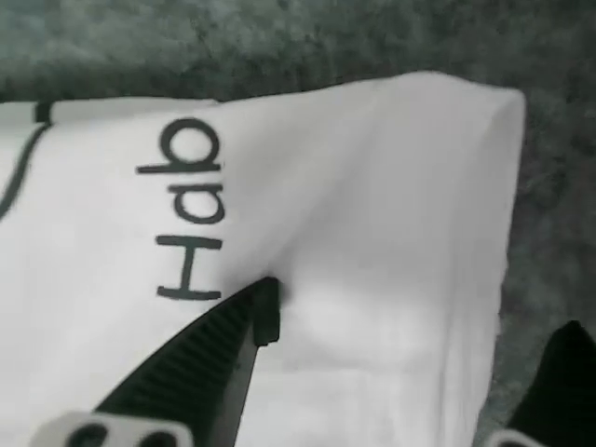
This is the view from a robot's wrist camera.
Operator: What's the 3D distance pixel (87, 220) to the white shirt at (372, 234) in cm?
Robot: 9.5 centimeters
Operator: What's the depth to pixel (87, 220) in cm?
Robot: 14.0 centimeters
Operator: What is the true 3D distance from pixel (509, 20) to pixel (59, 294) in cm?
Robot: 16.3 centimeters
